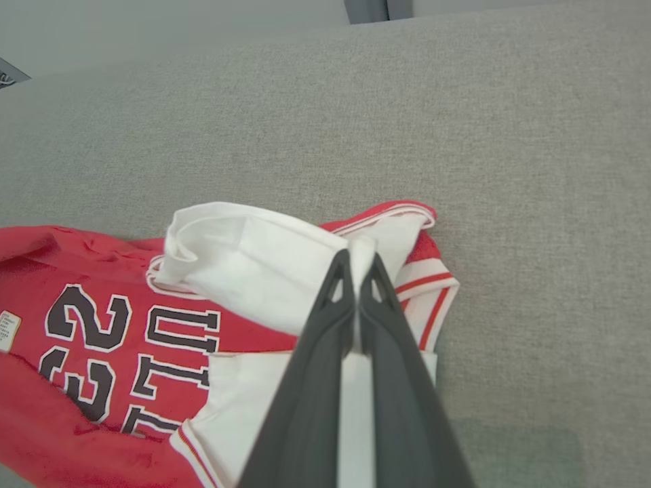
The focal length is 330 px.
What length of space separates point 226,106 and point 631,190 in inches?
11.79

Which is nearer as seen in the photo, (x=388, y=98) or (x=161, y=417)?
(x=161, y=417)

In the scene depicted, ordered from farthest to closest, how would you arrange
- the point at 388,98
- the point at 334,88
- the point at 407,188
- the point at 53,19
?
the point at 53,19
the point at 334,88
the point at 388,98
the point at 407,188

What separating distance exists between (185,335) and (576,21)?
0.36m

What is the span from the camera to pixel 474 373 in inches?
6.44

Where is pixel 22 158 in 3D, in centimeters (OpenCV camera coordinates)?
(-32.6, -9.3, 37.6)

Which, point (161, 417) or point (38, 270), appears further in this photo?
point (38, 270)

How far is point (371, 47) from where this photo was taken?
0.27m

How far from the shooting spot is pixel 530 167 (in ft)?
0.61

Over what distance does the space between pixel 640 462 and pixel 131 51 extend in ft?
3.24

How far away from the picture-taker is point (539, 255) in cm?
17.0

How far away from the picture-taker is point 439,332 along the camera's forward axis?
6.87 inches

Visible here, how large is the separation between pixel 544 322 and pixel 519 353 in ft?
0.07

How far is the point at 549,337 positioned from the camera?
0.16 metres

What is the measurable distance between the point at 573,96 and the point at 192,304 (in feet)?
0.94

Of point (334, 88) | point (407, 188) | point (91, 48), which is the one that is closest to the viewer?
point (407, 188)

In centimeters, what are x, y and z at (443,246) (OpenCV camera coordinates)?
(6.9, 0.1, 18.8)

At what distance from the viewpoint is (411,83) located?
0.780 ft

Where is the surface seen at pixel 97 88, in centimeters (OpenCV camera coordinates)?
(-25.5, -17.5, 38.8)

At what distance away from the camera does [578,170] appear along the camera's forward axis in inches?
6.98

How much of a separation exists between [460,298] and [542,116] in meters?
0.13

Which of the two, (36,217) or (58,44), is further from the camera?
(58,44)

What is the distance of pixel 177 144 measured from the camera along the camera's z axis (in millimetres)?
294
